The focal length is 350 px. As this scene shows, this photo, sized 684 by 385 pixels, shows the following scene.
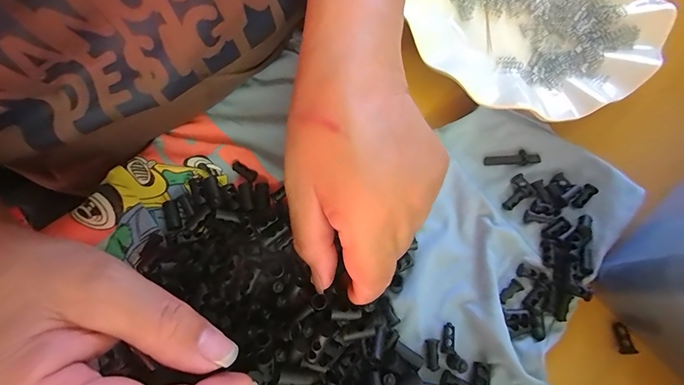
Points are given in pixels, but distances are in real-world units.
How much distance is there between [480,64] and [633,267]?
0.161m

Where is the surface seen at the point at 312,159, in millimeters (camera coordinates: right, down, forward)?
(-13, -15, 158)

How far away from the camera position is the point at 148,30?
17.7cm

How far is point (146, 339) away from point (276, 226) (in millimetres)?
97

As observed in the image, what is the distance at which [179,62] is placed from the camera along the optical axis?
0.183m

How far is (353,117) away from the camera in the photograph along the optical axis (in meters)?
0.158

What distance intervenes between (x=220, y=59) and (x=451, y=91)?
0.149 metres

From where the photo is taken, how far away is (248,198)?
0.222 meters

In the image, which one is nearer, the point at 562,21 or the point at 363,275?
the point at 363,275

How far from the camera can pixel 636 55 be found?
24.2cm

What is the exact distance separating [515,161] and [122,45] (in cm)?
24.2

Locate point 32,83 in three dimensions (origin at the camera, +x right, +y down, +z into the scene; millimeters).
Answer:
(-153, -54, 175)

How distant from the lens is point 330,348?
0.199 m

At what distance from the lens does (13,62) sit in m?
0.161

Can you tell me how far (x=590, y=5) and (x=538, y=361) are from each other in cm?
25.4

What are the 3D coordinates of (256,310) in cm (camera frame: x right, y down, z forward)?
(-4.7, 6.5, 19.6)

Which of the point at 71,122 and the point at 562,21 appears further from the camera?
the point at 562,21

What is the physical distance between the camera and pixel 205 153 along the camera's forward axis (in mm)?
232

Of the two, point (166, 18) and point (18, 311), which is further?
point (166, 18)

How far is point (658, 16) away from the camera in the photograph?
24.4cm

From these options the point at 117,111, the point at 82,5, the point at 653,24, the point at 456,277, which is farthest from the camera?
the point at 653,24

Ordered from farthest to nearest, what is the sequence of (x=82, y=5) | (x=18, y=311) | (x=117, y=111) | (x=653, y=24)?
(x=653, y=24)
(x=117, y=111)
(x=82, y=5)
(x=18, y=311)

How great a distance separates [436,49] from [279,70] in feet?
0.395
